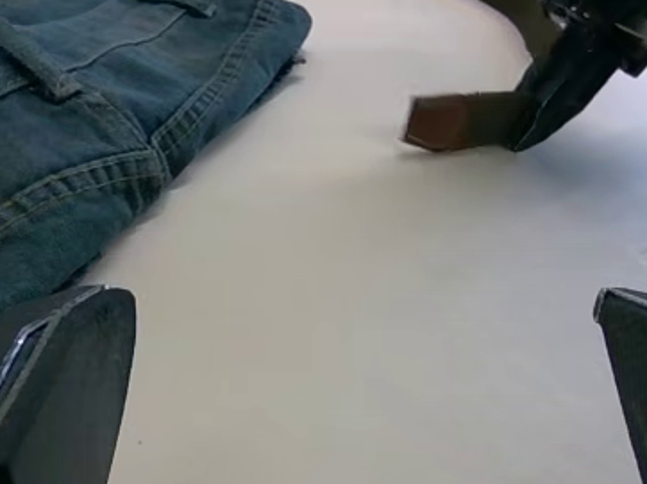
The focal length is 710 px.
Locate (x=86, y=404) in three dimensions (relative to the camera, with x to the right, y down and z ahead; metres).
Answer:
(-0.027, 0.018, 0.077)

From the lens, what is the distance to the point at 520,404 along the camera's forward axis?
0.245 metres

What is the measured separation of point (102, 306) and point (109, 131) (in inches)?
8.59

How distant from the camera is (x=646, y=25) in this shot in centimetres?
35.4

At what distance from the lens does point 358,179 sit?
1.136ft

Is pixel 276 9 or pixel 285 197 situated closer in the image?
pixel 285 197

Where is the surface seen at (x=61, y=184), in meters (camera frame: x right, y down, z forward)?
(-0.098, -0.021, 0.260)

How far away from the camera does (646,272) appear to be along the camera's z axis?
0.335m

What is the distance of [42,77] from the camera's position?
28.6cm

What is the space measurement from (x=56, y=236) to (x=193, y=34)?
199mm

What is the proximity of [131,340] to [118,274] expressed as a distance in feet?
0.531

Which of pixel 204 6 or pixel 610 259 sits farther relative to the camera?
pixel 204 6

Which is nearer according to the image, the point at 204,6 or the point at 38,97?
the point at 38,97

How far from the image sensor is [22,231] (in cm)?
24.5

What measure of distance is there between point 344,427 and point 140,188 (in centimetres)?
13.3

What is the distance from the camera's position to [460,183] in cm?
36.3

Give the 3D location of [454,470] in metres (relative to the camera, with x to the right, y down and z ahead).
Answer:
(0.041, 0.071, 0.214)

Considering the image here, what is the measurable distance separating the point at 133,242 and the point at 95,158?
0.036 m

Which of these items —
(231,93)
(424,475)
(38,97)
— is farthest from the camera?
(231,93)

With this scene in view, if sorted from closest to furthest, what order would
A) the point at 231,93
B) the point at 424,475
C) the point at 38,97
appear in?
the point at 424,475 < the point at 38,97 < the point at 231,93

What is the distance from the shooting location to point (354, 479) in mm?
202

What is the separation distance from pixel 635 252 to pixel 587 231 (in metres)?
0.025

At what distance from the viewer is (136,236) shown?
27.6 cm
